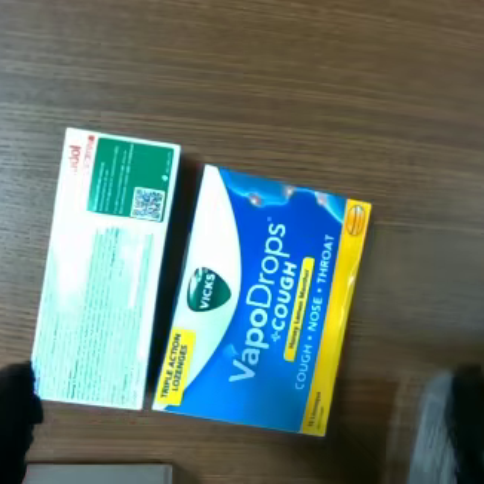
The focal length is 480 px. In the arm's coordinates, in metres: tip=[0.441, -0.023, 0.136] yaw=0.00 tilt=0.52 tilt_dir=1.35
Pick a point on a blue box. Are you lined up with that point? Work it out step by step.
Blue box: at (266, 306)
Where the gripper would land: (206, 308)
Offset right in the picture: about 0.027 m
Offset up in the picture: about 0.000 m
Picture right, in the arm's axes = (cos(yaw), sin(yaw)) = (cos(0.00), sin(0.00)) = (1.000, 0.000)
Picture up, in the arm's axes = (-sin(yaw), cos(yaw)) = (0.000, 1.000)
Move = offset right * picture right + offset up * picture up = 0.027 * (1.000, 0.000) + 0.000 * (0.000, 1.000) = (0.027, 0.000) m
Target = tip + move = (0.441, -0.023) + (0.027, 0.000) = (0.468, -0.023) m
Length of the move = sqrt(0.027^2 + 0.000^2) = 0.027 m
Lined up (within 0.02 m)? 0.027 >= 0.02, so no
